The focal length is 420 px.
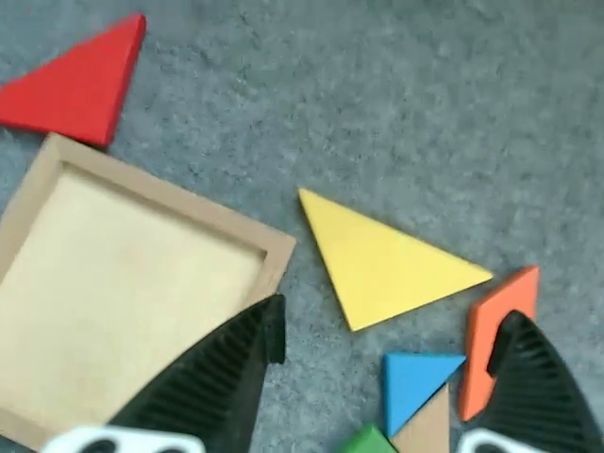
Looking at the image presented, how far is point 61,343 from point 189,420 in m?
0.132

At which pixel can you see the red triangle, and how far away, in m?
(80, 85), 0.194 m

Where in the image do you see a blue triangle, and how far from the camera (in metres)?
(408, 382), 0.178 metres

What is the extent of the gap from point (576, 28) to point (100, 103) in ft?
0.791

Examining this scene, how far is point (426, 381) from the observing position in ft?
0.587

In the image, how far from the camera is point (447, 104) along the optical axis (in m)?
0.212

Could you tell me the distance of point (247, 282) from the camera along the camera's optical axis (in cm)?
18.9

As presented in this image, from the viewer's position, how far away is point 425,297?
0.187 metres

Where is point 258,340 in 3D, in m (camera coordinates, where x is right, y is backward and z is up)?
(-0.014, -0.106, -0.028)

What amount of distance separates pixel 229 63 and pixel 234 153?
0.047m

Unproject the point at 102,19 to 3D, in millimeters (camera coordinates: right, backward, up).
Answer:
(-105, -212, 103)

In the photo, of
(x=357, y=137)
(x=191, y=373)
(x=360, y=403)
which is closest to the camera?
(x=191, y=373)

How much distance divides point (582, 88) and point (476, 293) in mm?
121

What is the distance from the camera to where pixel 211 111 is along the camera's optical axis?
0.206 meters

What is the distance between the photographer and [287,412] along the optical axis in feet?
0.597

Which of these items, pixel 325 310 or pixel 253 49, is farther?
pixel 253 49

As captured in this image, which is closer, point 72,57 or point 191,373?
point 191,373

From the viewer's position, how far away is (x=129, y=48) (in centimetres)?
19.8

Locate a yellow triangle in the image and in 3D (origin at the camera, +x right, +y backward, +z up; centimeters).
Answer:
(377, 260), at (2.9, -18.9, -1.5)

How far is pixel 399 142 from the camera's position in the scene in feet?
0.679
